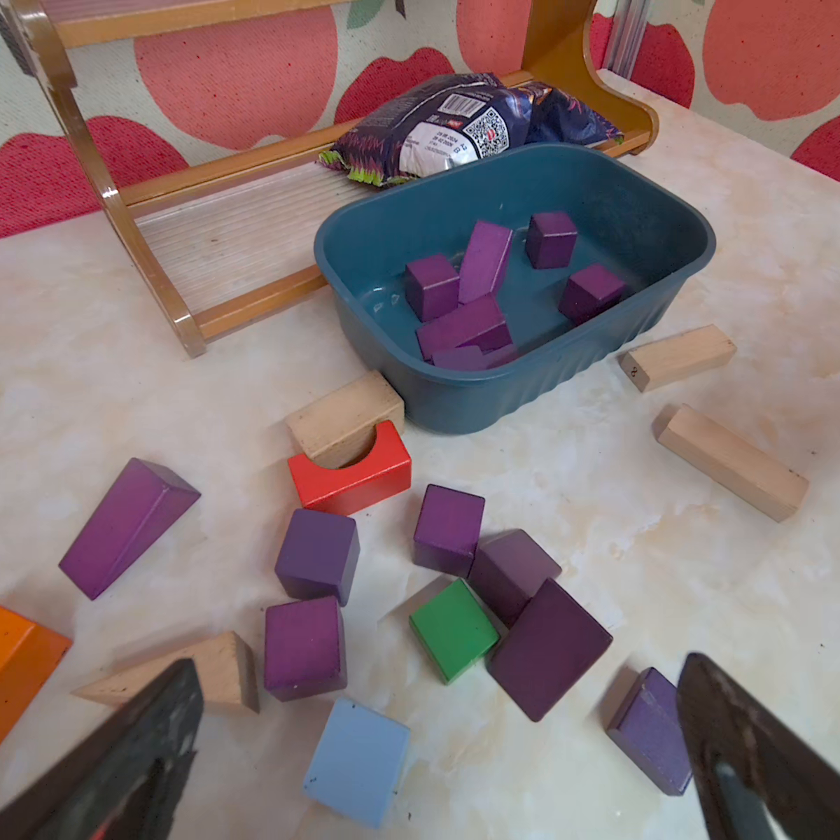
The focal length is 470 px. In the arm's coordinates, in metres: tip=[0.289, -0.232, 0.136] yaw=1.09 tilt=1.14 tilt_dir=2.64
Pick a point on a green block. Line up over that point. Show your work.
Green block: at (453, 628)
Where the gripper would land: (419, 745)
Error right in the image ≈ 0.015 m
Error up in the image ≈ 0.039 m
Image right, in the arm's axes = (cos(yaw), sin(yaw)) = (cos(1.09), sin(1.09)) = (0.462, 0.887)
Image up, in the arm's axes = (-sin(yaw), cos(yaw)) = (-0.887, 0.462)
Move = error right · image right + error up · image up = 0.015 · (0.462, 0.887) + 0.039 · (-0.887, 0.462) = (-0.028, 0.031) m
Goal = tip + move = (0.289, -0.232) + (-0.028, 0.031) = (0.261, -0.201) m
Distance to move = √((-0.028)² + 0.031²) = 0.042 m
Lined up already (within 0.02 m)? 0.042 ≥ 0.02, so no
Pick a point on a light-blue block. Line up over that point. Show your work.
Light-blue block: at (355, 768)
Where the gripper would land: (419, 745)
Error right in the image ≈ -0.024 m
Error up in the image ≈ -0.009 m
Image right, in the arm's axes = (cos(yaw), sin(yaw)) = (cos(1.09), sin(1.09)) = (0.462, 0.887)
Image up, in the arm's axes = (-sin(yaw), cos(yaw)) = (-0.887, 0.462)
Move = error right · image right + error up · image up = -0.024 · (0.462, 0.887) + (-0.009) · (-0.887, 0.462) = (-0.003, -0.025) m
Goal = tip + move = (0.289, -0.232) + (-0.003, -0.025) = (0.286, -0.257) m
Distance to move = √((-0.003)² + (-0.025)²) = 0.025 m
Lined up already (within 0.02 m)? 0.025 ≥ 0.02, so no
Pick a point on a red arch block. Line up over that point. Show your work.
Red arch block: at (351, 488)
Where the gripper would land: (419, 745)
Error right in the image ≈ -0.036 m
Error up in the image ≈ 0.097 m
Image right, in the arm's axes = (cos(yaw), sin(yaw)) = (cos(1.09), sin(1.09)) = (0.462, 0.887)
Image up, in the arm's axes = (-sin(yaw), cos(yaw)) = (-0.887, 0.462)
Move = error right · image right + error up · image up = -0.036 · (0.462, 0.887) + 0.097 · (-0.887, 0.462) = (-0.103, 0.013) m
Goal = tip + move = (0.289, -0.232) + (-0.103, 0.013) = (0.186, -0.219) m
Distance to move = √((-0.103)² + 0.013²) = 0.104 m
Lined up already (within 0.02 m)? 0.104 ≥ 0.02, so no
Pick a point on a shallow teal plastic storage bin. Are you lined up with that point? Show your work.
Shallow teal plastic storage bin: at (645, 234)
Where the gripper would land: (419, 745)
Error right in the image ≈ 0.159 m
Error up in the image ≈ 0.284 m
Image right, in the arm's axes = (cos(yaw), sin(yaw)) = (cos(1.09), sin(1.09)) = (0.462, 0.887)
Image up, in the arm's axes = (-sin(yaw), cos(yaw)) = (-0.887, 0.462)
Move = error right · image right + error up · image up = 0.159 · (0.462, 0.887) + 0.284 · (-0.887, 0.462) = (-0.178, 0.272) m
Goal = tip + move = (0.289, -0.232) + (-0.178, 0.272) = (0.111, 0.040) m
Distance to move = √((-0.178)² + 0.272²) = 0.325 m
Lined up (within 0.02 m)? 0.325 ≥ 0.02, so no
